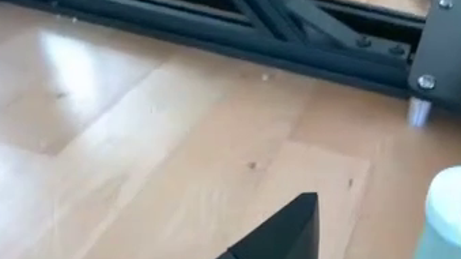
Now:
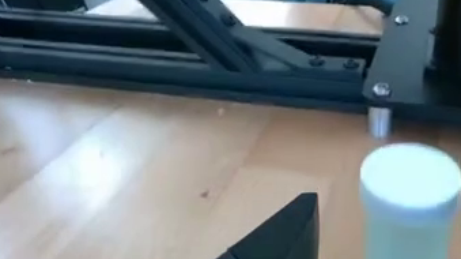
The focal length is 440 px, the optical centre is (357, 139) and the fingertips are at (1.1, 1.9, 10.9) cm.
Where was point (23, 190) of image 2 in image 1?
[84, 138]
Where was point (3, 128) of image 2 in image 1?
[56, 70]
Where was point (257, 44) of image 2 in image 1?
[308, 16]
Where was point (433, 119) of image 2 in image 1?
out of view
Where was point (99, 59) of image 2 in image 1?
[148, 8]
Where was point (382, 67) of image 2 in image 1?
[428, 57]
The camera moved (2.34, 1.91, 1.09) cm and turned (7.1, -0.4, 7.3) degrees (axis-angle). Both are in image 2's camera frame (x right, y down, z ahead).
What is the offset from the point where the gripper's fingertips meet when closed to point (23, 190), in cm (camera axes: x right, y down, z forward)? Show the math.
Match in image 1: (84, 138)
Lens distortion: small
With the camera's turn undone = (84, 138) rotated by (-7.1, 0.4, -7.3) degrees = (90, 227)
Shift in x = 90 - 23 = 67 px
Pixels from centre = 90 - 357 = -267 px
Depth = (focal length × move right - pixels from centre × move ahead) / shift = (440 × 2.34 - (-267) × 1.09) / 67 = (1029.6 - (-291.03)) / 67 = 1320.63 / 67 = 19.7 cm
Right of the camera ≈ -15.2 cm
Down from the camera ≈ 2.3 cm
From the fingertips = (right, down, depth) - fingertips = (-15.2, 2.3, 19.7) - (1.1, 1.9, 10.9) = (-16.3, 0.4, 8.8) cm
Between the fingers? no
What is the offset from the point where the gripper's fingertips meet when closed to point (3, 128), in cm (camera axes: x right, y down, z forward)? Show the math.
Match in image 1: (56, 70)
Lens distortion: small
With the camera's turn undone = (56, 70) rotated by (-7.1, 0.4, -7.3) degrees = (60, 163)
Shift in x = 60 - 3 = 57 px
Pixels from centre = 60 - 357 = -297 px
Depth = (focal length × move right - pixels from centre × move ahead) / shift = (440 × 2.34 - (-297) × 1.09) / 57 = (1029.6 - (-323.73)) / 57 = 1353.33 / 57 = 23.7 cm
Right of the camera ≈ -19.4 cm
Down from the camera ≈ -0.6 cm
From the fingertips = (right, down, depth) - fingertips = (-19.4, -0.6, 23.7) - (1.1, 1.9, 10.9) = (-20.5, -2.5, 12.8) cm
Between the fingers? no
